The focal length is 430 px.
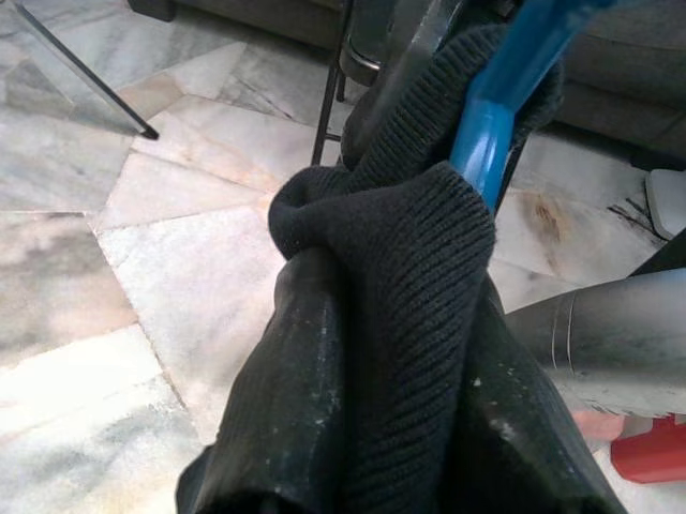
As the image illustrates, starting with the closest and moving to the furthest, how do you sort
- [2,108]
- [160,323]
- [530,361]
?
[530,361]
[160,323]
[2,108]

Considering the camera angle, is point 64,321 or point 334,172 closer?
point 334,172

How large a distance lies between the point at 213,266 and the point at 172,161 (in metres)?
0.292

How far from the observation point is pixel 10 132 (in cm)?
93.4

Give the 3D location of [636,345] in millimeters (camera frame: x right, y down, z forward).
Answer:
(171, 50, 248)

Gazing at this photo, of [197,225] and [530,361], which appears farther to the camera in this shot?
[197,225]

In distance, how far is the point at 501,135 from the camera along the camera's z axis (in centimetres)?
7.2

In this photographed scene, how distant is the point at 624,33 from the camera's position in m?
0.885

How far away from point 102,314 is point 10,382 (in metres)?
0.166

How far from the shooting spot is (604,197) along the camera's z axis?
1.127 m

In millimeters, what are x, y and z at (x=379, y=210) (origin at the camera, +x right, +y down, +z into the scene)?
(5, -7, 64)

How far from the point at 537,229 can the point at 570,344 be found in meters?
0.816

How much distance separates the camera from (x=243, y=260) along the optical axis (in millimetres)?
880

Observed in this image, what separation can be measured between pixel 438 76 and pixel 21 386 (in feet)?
2.784

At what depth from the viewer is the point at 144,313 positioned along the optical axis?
78.3cm

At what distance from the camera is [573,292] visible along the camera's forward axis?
314 mm

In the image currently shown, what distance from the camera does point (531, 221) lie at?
3.418ft

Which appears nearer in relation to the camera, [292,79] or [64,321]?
[64,321]

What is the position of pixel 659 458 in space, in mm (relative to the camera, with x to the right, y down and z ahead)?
(547, 345, 735)

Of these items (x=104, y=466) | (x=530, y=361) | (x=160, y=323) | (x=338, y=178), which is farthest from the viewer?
(x=160, y=323)

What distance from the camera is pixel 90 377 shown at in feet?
2.333

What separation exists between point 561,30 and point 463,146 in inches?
0.84

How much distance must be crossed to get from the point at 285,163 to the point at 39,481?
751mm
